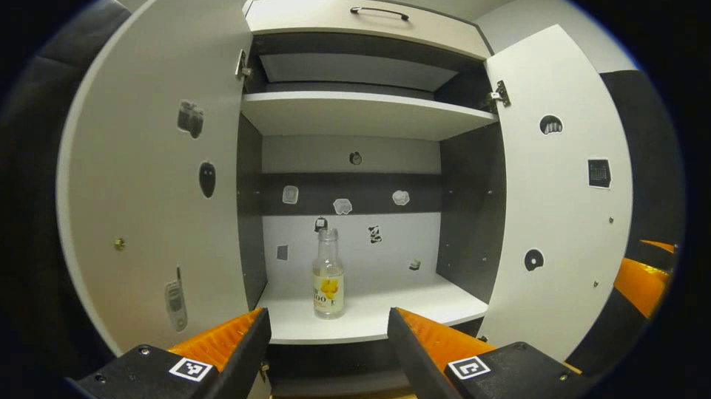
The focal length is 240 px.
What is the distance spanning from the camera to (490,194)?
0.430 meters

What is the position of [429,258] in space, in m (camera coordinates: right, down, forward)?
(0.214, 0.186, 0.632)

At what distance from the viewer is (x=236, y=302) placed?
25.7 cm

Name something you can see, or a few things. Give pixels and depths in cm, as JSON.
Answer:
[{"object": "bottle", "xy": [328, 276], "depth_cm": 38.4}]

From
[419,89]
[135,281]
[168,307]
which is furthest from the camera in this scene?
[419,89]

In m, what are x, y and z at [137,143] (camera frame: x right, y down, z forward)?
(-0.129, -0.041, 0.093)

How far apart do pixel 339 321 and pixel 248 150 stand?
1.344 ft

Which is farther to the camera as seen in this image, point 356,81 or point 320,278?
point 356,81

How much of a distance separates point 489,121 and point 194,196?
50.3cm

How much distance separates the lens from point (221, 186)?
9.55 inches

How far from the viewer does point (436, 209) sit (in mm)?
629

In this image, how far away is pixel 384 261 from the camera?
608 millimetres

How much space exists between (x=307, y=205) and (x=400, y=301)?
339 millimetres

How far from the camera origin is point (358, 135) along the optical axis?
1.937 ft

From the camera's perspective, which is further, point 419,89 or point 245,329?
point 419,89

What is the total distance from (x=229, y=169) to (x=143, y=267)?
0.654 feet

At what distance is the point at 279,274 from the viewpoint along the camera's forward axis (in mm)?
556

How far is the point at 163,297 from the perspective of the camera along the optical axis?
0.109m
